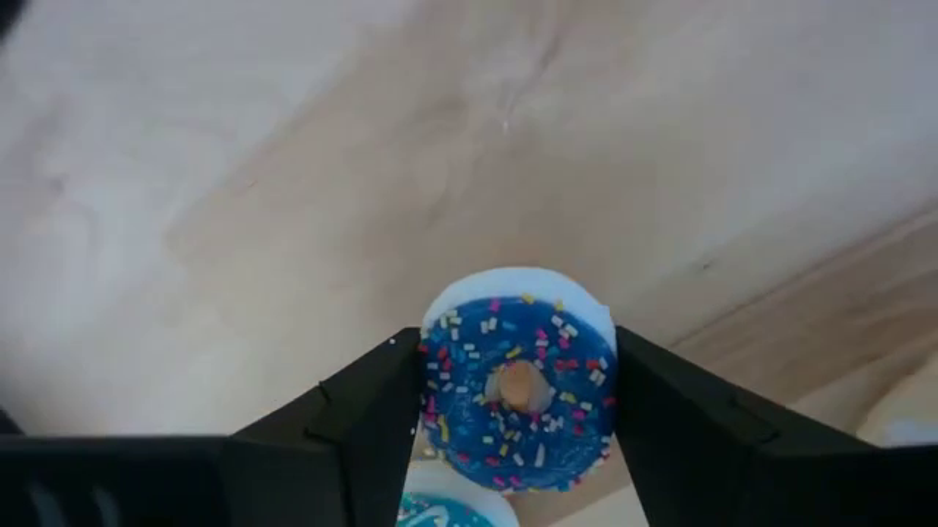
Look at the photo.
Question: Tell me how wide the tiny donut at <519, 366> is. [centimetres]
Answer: That'd be about 3.7 cm.

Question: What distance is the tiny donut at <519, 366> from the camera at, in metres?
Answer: I'd estimate 0.092 m.

